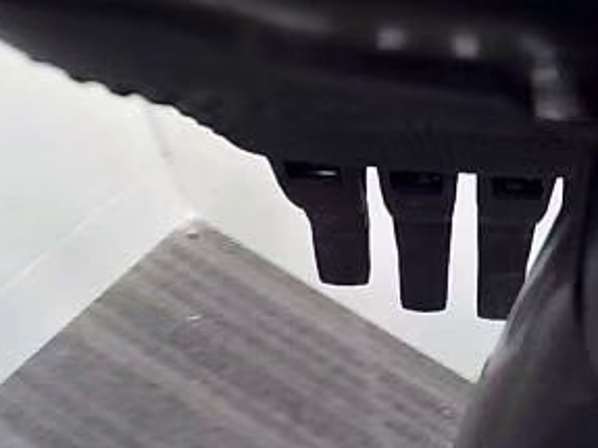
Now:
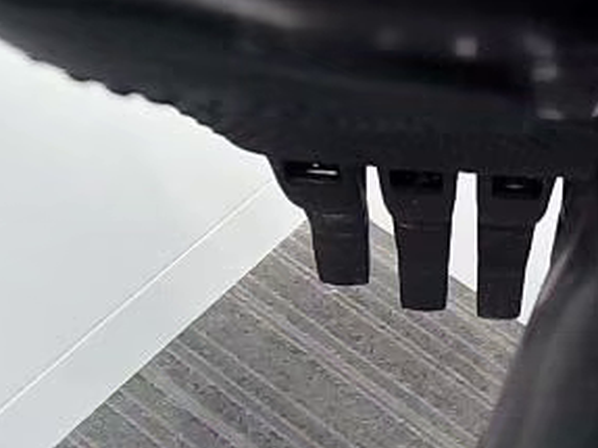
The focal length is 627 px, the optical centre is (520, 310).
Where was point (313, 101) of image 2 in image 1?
on the gripper
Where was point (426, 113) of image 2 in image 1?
on the gripper
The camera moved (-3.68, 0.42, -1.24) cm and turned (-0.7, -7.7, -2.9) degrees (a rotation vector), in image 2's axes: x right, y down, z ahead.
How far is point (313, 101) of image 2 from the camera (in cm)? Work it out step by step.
In image 1: it moves with the camera, so can't triangulate
Estimated depth ≈ 6.4 cm
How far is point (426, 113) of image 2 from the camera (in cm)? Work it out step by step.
In image 1: it moves with the camera, so can't triangulate
Estimated depth ≈ 6.5 cm
